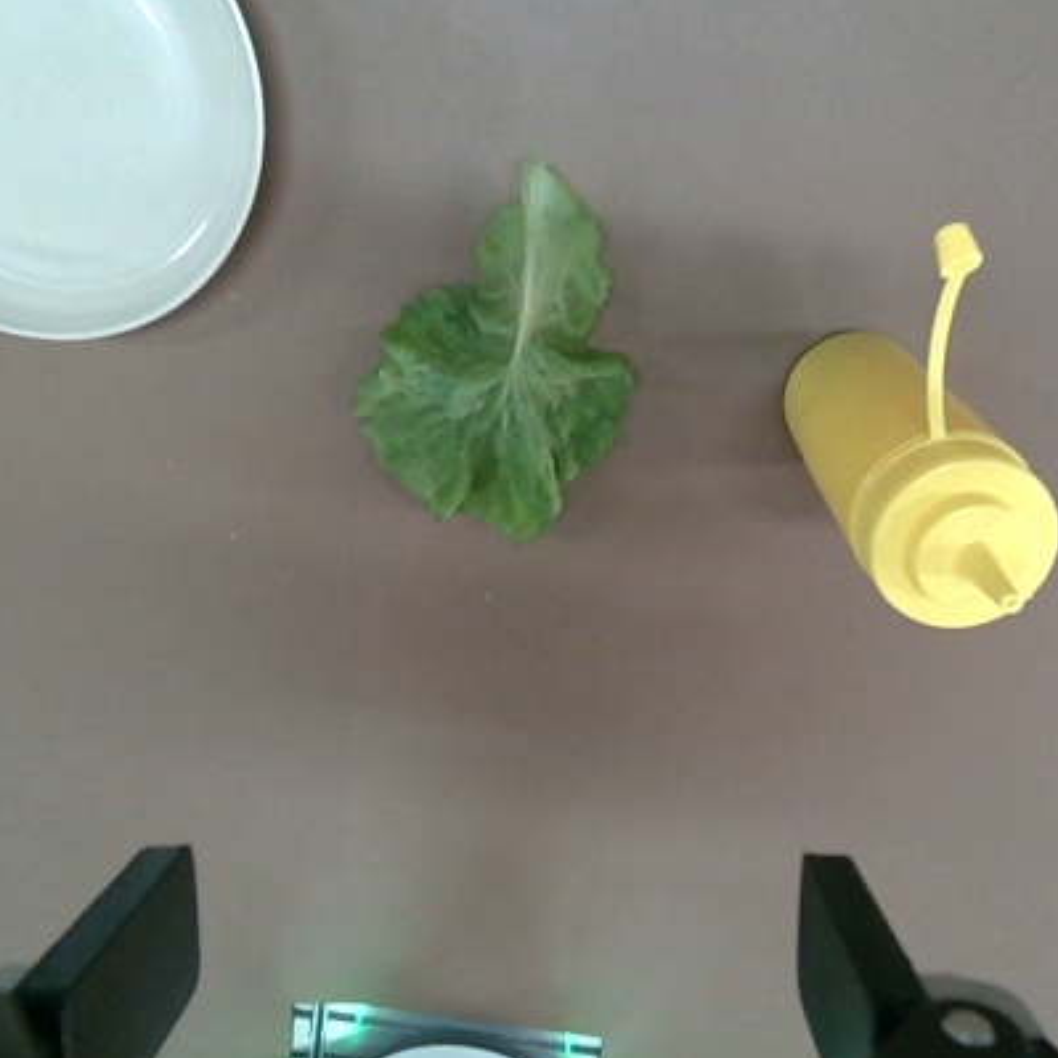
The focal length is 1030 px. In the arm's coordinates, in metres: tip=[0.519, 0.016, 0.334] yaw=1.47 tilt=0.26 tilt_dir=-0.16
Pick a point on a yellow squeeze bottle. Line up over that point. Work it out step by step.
Yellow squeeze bottle: at (950, 521)
Going straight down, the gripper lands at: (554, 378)
Gap right in the picture ≈ 0.127 m
Gap up in the picture ≈ -0.008 m
Picture right, in the arm's axes = (cos(yaw), sin(yaw)) = (cos(1.47), sin(1.47)) = (0.101, 0.995)
Picture up, in the arm's axes = (-sin(yaw), cos(yaw)) = (-0.995, 0.101)
Move = gap right × picture right + gap up × picture up = 0.127 × (0.101, 0.995) + (-0.008) × (-0.995, 0.101) = (0.021, 0.126) m
Goal = tip + move = (0.519, 0.016) + (0.021, 0.126) = (0.540, 0.142) m
Length of the move = √(0.021² + 0.126²) = 0.128 m
Already lined up (within 0.02 m)? 0.128 ≥ 0.02, so no
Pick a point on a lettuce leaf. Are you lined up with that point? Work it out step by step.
Lettuce leaf: at (491, 407)
Going straight down, the gripper lands at: (554, 378)
Gap right in the picture ≈ -0.029 m
Gap up in the picture ≈ -0.014 m
Picture right, in the arm's axes = (cos(yaw), sin(yaw)) = (cos(1.47), sin(1.47)) = (0.101, 0.995)
Picture up, in the arm's axes = (-sin(yaw), cos(yaw)) = (-0.995, 0.101)
Move = gap right × picture right + gap up × picture up = -0.029 × (0.101, 0.995) + (-0.014) × (-0.995, 0.101) = (0.011, -0.030) m
Goal = tip + move = (0.519, 0.016) + (0.011, -0.030) = (0.530, -0.014) m
Length of the move = √(0.011² + (-0.030)²) = 0.032 m
Lined up (within 0.02 m)? 0.032 ≥ 0.02, so no
